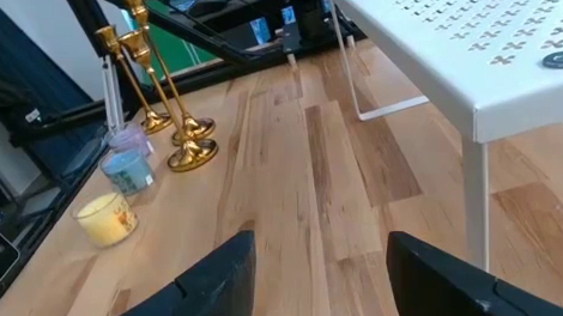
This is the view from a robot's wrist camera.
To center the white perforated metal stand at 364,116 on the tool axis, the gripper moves 7.3 cm right and 3.4 cm down.
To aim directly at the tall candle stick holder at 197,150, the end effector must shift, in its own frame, down.
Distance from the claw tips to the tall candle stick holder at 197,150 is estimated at 39.9 cm.
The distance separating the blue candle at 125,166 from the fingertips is 40.1 cm.
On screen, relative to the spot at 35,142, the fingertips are lower.
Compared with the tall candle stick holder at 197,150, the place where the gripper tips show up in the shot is lower.
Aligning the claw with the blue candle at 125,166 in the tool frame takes 20.6 cm left and 9.0 cm down.
